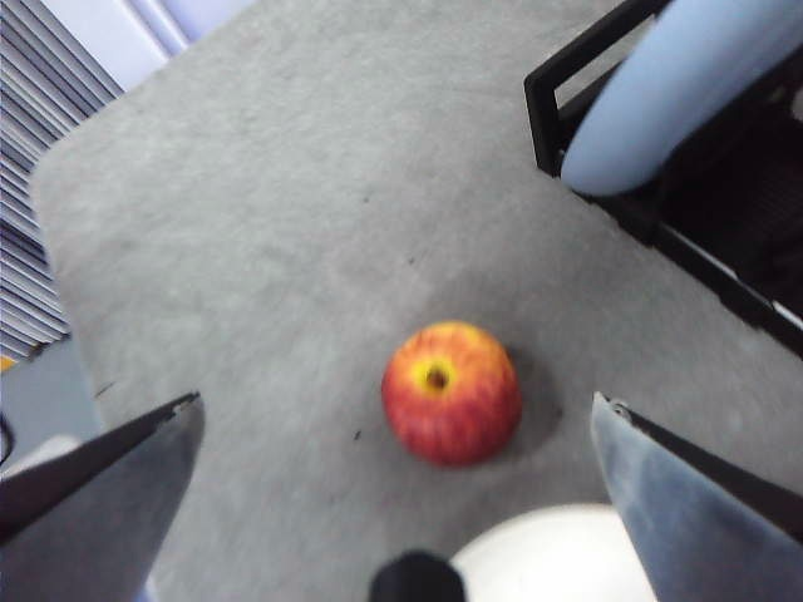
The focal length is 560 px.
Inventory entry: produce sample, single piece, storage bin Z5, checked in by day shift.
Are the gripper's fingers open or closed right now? The gripper is open, with a wide gap between its two fingers.
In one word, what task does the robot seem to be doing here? Picking
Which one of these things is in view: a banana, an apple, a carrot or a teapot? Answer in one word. Apple
the apple at (452, 390) how wide
Report lengths in m. 0.067 m
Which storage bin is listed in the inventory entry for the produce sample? The produce sample is listed in storage bin Z5.
